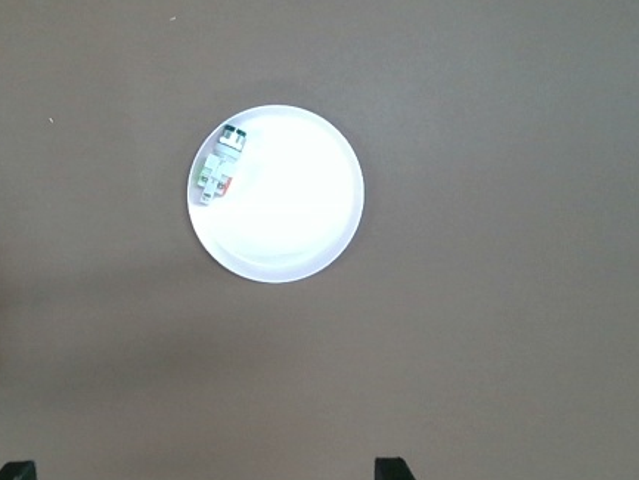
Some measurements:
Width-wise, the plate at pixel 288,214 comes in at 18.4 centimetres.
From where the picture was taken, the plate at pixel 288,214 is about 61.4 centimetres away.
